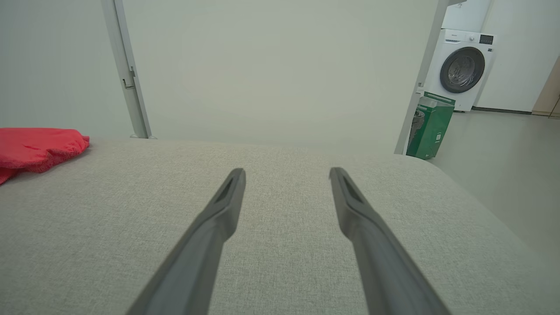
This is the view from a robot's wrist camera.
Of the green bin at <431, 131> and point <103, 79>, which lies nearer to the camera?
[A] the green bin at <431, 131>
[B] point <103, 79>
[B] point <103, 79>
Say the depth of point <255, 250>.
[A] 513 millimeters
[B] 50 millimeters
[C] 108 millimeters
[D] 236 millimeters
[D] 236 millimeters
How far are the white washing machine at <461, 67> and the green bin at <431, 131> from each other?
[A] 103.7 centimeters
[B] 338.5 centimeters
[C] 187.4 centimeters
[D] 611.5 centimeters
[C] 187.4 centimeters
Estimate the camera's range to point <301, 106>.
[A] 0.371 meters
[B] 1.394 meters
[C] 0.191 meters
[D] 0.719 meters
[D] 0.719 meters
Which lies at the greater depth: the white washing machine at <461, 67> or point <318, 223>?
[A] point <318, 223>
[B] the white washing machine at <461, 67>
[B] the white washing machine at <461, 67>
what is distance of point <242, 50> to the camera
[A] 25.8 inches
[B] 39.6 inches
[A] 25.8 inches
